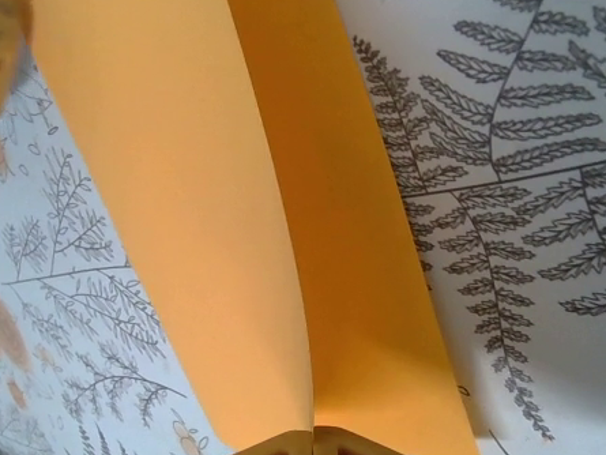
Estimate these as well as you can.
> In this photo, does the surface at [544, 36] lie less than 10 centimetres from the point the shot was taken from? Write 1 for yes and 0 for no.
1
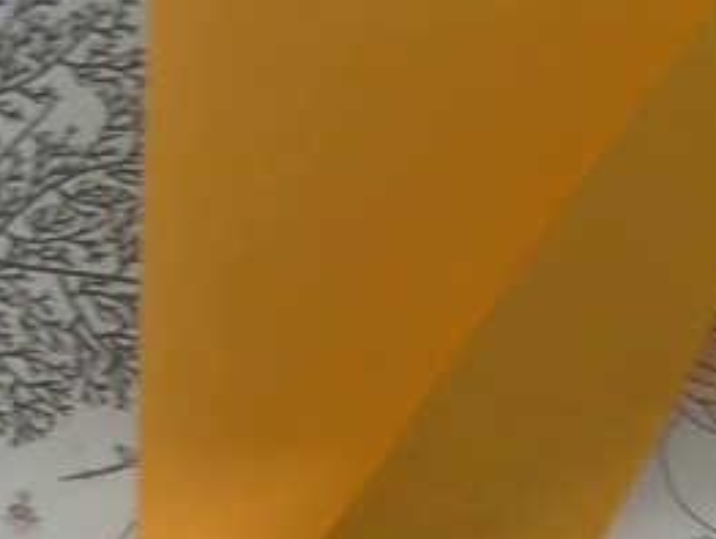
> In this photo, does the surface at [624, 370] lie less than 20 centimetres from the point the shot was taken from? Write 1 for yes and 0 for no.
1
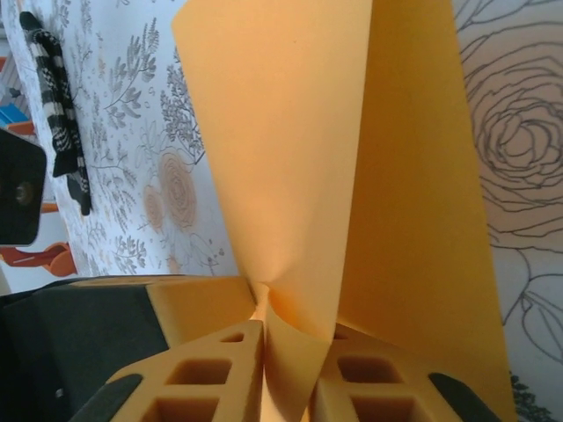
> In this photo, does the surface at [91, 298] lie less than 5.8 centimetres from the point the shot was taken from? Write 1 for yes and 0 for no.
0
